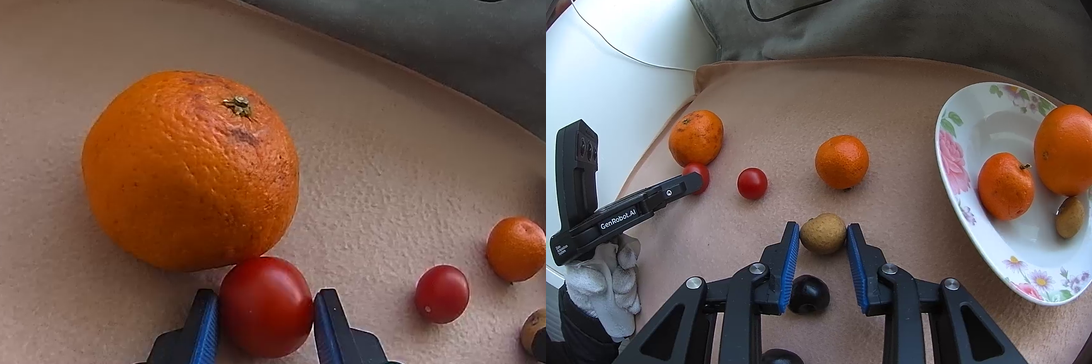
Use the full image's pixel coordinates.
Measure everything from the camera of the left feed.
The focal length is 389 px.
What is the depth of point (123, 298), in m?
0.12
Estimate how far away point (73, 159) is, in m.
0.14
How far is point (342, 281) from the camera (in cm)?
15.1
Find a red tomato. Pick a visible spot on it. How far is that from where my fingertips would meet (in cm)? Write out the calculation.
Where the fingertips would meet: at (267, 300), depth ≈ 13.1 cm
Red tomato: at (267, 306), depth ≈ 11.0 cm
Forward = object depth - fingertip depth = 11.0 - 13.1 = -2.1 cm
Right of the fingertips ≈ 0.0 cm
Down from the fingertips ≈ -0.4 cm
Straight-line distance = √(forward² + right² + down²) = √((-2.1)² + 0.0² + (-0.4)²) = 2.1 cm
